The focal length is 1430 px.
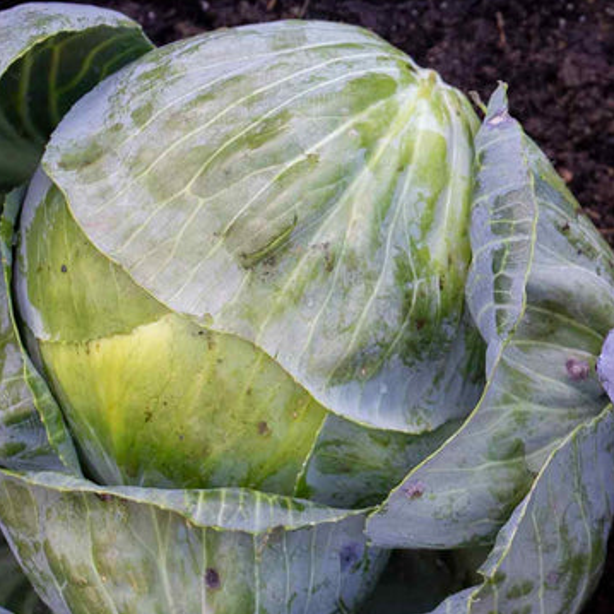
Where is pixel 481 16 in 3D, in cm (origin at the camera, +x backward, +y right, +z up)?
(-221, 26, 44)

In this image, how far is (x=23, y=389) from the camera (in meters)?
1.62

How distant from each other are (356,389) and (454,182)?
257mm

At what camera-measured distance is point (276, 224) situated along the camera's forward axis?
1514 mm

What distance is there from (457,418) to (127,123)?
50 centimetres

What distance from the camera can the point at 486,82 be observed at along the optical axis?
2.23 meters

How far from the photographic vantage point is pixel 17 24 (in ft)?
5.30

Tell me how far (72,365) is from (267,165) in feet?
1.03

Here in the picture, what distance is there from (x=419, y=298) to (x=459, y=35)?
768mm

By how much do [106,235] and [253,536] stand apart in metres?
0.36

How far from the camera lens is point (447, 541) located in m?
1.58

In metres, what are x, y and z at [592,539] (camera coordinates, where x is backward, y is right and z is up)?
(-1.64, 0.32, -0.26)

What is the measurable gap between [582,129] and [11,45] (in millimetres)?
1005

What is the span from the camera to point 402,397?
1.58 metres

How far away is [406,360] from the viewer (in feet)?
5.16

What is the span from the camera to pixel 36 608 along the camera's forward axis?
1851 mm

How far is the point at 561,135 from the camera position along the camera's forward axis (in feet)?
7.39

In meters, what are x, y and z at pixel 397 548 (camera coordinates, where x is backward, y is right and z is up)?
(-1.75, 0.11, -0.29)
